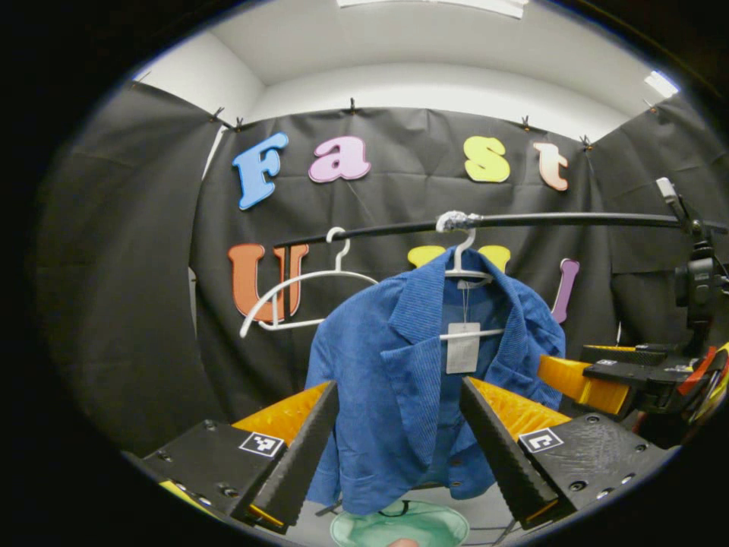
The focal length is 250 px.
**From the camera, how far is pixel (x=523, y=262) (millimeters)? Use a full sentence.**
The z-distance from the camera to pixel (x=523, y=262) is 636 millimeters.

**How far from pixel (x=219, y=169) is pixel (x=333, y=166) (millimeters)? Use a full sentence.**
As the crow flies, pixel (x=333, y=166) to pixel (x=219, y=169) is 515 millimeters.

**What is the depth value of pixel (x=436, y=248) (millimeters)? Use a full sentence.**
From the lens, pixel (x=436, y=248) is about 673 millimeters away.

**Looking at this photo, what's the depth of pixel (x=445, y=96) (millimeters)? Use a full sentence.**
From the look of it, pixel (x=445, y=96) is 774 millimeters from the camera.

**I'd like the distance from the camera to pixel (x=354, y=363). (in millimeters) Use a full sentence.**
The camera is separated from pixel (x=354, y=363) by 265 millimeters.

**Distance, pixel (x=378, y=160) to pixel (x=523, y=262) (millimeters)? Use a full sentence.**
The actual distance between pixel (x=378, y=160) and pixel (x=523, y=262) is close to 610 millimeters.

**Estimate the distance between the camera and pixel (x=333, y=166). (in millimeters) Use a full sentence.**
The distance between the lens and pixel (x=333, y=166) is 753 millimeters.

